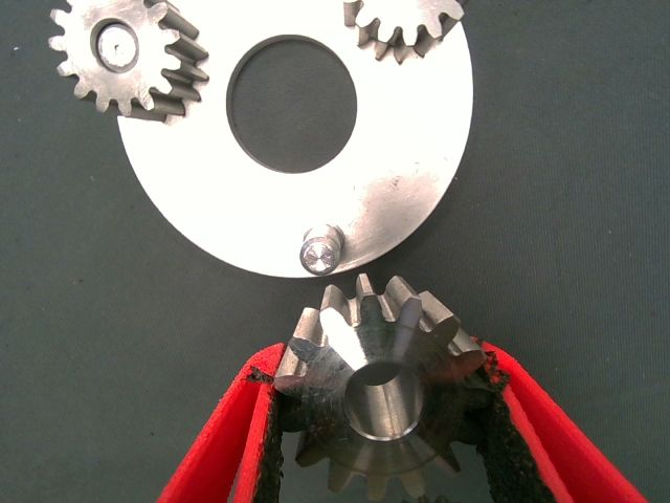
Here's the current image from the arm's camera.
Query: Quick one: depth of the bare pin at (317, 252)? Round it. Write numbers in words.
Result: Fifteen centimetres
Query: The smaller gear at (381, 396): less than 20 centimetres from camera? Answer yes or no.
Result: Yes
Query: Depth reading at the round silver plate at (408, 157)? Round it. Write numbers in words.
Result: Sixteen centimetres
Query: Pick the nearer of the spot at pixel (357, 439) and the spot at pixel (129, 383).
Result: The spot at pixel (357, 439)
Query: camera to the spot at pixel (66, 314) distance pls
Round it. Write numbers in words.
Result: Nineteen centimetres
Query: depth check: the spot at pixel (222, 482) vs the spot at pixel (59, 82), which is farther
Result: The spot at pixel (59, 82)
